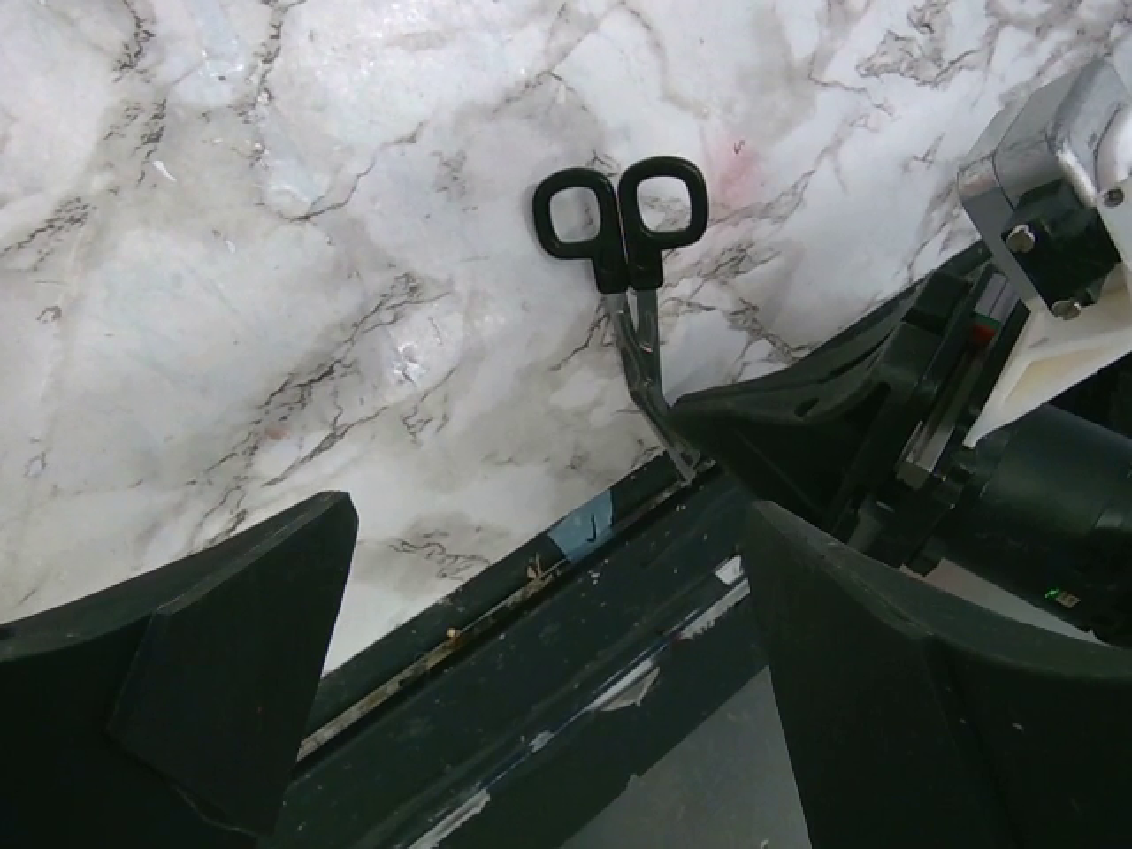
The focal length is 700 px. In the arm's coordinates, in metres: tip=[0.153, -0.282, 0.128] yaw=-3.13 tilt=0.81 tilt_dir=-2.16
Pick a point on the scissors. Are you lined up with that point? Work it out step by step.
Scissors: at (627, 248)
Going straight down, the gripper lands at: (386, 423)
Gap right in the picture ≈ 0.094 m
Gap up in the picture ≈ 0.061 m
Picture right, in the arm's axes = (cos(yaw), sin(yaw)) = (cos(-3.13), sin(-3.13)) = (-1.000, -0.012)
Picture up, in the arm's axes = (-sin(yaw), cos(yaw)) = (0.012, -1.000)
Move = gap right × picture right + gap up × picture up = 0.094 × (-1.000, -0.012) + 0.061 × (0.012, -1.000) = (-0.093, -0.062) m
New position = tip + move = (0.153, -0.282) + (-0.093, -0.062) = (0.060, -0.344) m
Distance to move = √((-0.093)² + (-0.062)²) = 0.112 m
Lined up (within 0.02 m)? 0.112 ≥ 0.02, so no
